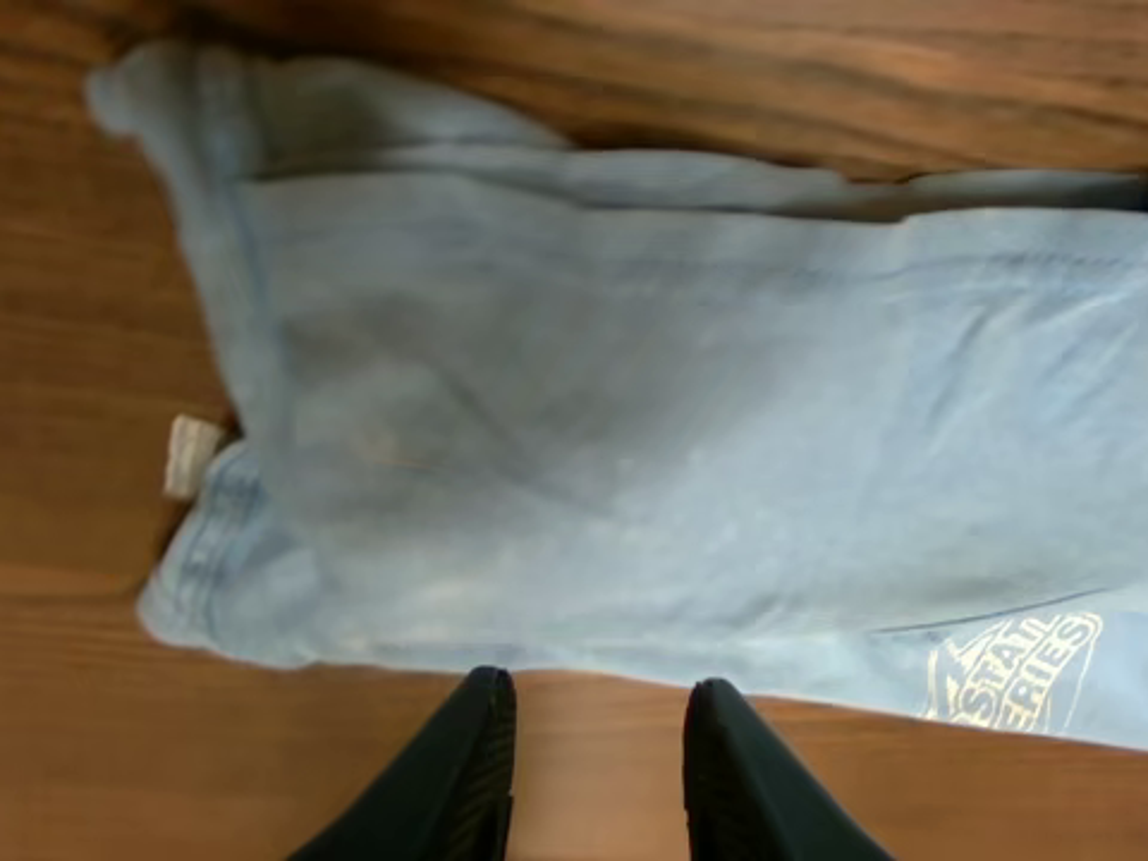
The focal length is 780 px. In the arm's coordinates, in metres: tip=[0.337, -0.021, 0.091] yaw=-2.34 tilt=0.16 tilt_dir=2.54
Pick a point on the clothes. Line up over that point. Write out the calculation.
Clothes: at (673, 431)
Where the gripper would land: (591, 328)
Error right in the image ~ 0.020 m
Error up in the image ~ -0.026 m
Image right, in the arm's axes = (cos(yaw), sin(yaw)) = (cos(-2.34), sin(-2.34)) = (-0.696, -0.718)
Image up, in the arm's axes = (-sin(yaw), cos(yaw)) = (0.718, -0.696)
Move = error right * image right + error up * image up = 0.020 * (-0.696, -0.718) + (-0.026) * (0.718, -0.696) = (-0.033, 0.004) m
Goal = tip + move = (0.337, -0.021) + (-0.033, 0.004) = (0.304, -0.017) m
Distance to move = sqrt((-0.033)**2 + 0.004**2) = 0.033 m
Lined up to begin with (within 0.02 m)? 0.033 >= 0.02, so no
